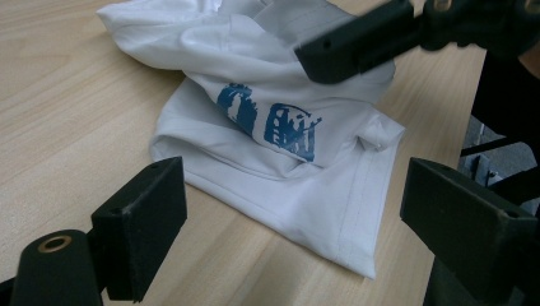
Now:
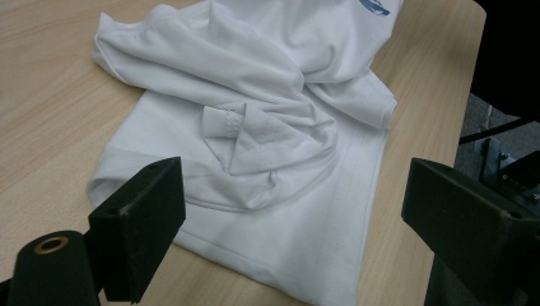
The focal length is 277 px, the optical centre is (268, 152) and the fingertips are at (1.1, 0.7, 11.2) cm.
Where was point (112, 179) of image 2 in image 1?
[173, 136]
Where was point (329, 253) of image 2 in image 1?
[351, 222]
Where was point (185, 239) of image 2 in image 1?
[230, 197]
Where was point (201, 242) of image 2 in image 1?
[244, 202]
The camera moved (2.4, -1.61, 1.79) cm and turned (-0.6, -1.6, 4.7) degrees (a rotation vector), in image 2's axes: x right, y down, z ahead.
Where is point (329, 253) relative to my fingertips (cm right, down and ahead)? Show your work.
In image 1: (351, 222)
Lens distortion: small
Corrected for the turn = (351, 222) rotated by (0.6, 1.6, -4.7) degrees = (365, 212)
Parallax in y = 212 − 253 = -41 px
Pixels from centre = 212 − 152 = 60 px
Depth = (focal length × move down − pixels from centre × move ahead) / parallax = (277 × (-1.61) − 60 × 1.79) / (-41) = (-445.97 − 107.4) / (-41) = -553.37 / (-41) = 13.5 cm
Right of the camera = (x − centre x) × depth / focal length = (329 − 268) × 13.5 / 277 = 3.0 cm
Down from the camera = (y − centre y) × depth / focal length = (253 − 152) × 13.5 / 277 = 4.9 cm
Offset = (right, down, depth) − fingertips = (3.0, 4.9, 13.5) − (1.1, 0.7, 11.2) = (1.9, 4.2, 2.3) cm
Between the fingers? no
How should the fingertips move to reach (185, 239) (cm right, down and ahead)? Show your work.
In image 1: (230, 197)
Lens distortion: small
Corrected for the turn = (230, 197) rotated by (0.6, 1.6, -4.7) degrees = (242, 197)
Parallax in x = 242 − 185 = 57 px
Pixels from centre = 242 − 268 = -26 px
Depth = (focal length × move right − pixels from centre × move ahead) / parallax = (277 × 2.4 − (-26) × 1.79) / 57 = (664.8 − (-46.54)) / 57 = 711.34 / 57 = 12.5 cm
Right of the camera = (x − centre x) × depth / focal length = (185 − 268) × 12.5 / 277 = -3.7 cm
Down from the camera = (y − centre y) × depth / focal length = (239 − 152) × 12.5 / 277 = 3.9 cm
Offset = (right, down, depth) − fingertips = (-3.7, 3.9, 12.5) − (1.1, 0.7, 11.2) = (-4.8, 3.2, 1.3) cm
Between the fingers? no
